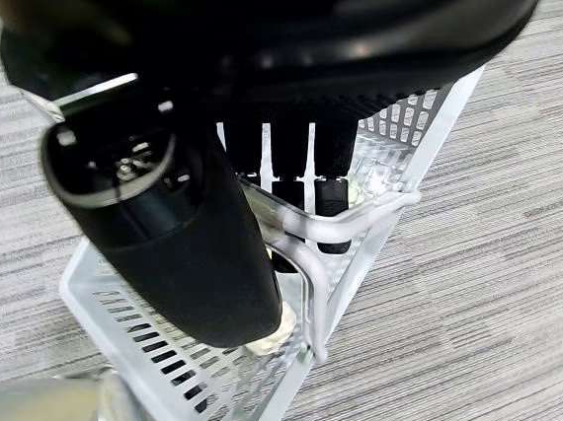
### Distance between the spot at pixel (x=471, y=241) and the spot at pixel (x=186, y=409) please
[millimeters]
654 mm

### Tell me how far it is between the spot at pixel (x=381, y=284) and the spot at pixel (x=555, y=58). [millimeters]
841 mm

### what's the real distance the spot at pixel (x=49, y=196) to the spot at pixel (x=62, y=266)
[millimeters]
167 mm

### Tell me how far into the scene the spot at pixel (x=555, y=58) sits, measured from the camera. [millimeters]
865 mm

